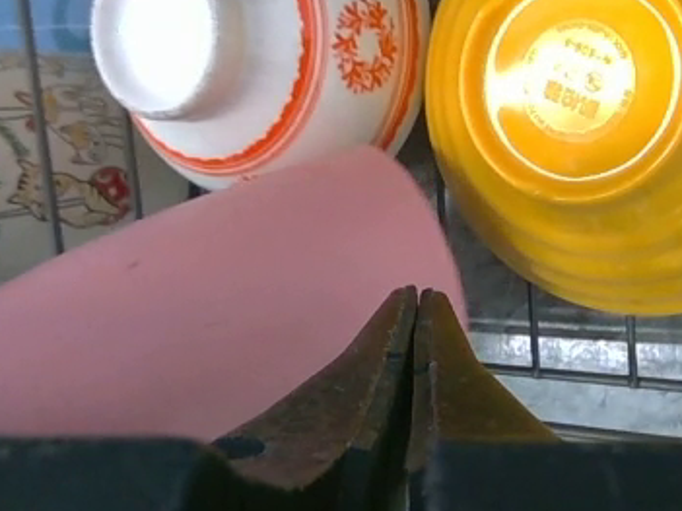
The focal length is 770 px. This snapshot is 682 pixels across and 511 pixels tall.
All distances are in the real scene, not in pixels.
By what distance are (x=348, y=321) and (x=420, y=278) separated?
0.066 feet

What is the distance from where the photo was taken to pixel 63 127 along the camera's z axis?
0.286m

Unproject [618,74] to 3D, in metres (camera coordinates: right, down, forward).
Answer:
(0.060, -0.039, 0.157)

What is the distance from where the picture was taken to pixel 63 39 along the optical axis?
1.182ft

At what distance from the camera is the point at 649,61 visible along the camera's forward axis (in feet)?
0.500

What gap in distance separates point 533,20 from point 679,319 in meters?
0.114

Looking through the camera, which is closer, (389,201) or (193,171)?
(389,201)

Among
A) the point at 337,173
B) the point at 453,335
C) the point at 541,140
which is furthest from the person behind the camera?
the point at 337,173

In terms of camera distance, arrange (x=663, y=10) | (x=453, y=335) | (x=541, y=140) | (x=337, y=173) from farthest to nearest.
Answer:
(x=337, y=173) → (x=541, y=140) → (x=663, y=10) → (x=453, y=335)

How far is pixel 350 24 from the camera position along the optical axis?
21.3 cm

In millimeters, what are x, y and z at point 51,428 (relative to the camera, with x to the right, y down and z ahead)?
(-60, 36, 171)

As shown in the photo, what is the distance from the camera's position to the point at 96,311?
0.583ft

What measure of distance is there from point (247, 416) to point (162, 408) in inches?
0.72

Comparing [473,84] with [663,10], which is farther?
[473,84]

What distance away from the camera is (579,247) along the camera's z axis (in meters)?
0.181

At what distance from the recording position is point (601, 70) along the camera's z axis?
0.159m

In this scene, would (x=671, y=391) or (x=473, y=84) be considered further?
(x=671, y=391)

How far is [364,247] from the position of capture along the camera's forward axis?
0.184 m

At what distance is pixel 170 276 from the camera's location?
180mm

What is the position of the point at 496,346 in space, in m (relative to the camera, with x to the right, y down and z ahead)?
(0.055, 0.032, 0.267)

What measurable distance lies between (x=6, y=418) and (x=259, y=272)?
60 millimetres

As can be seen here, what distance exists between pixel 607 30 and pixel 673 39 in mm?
15
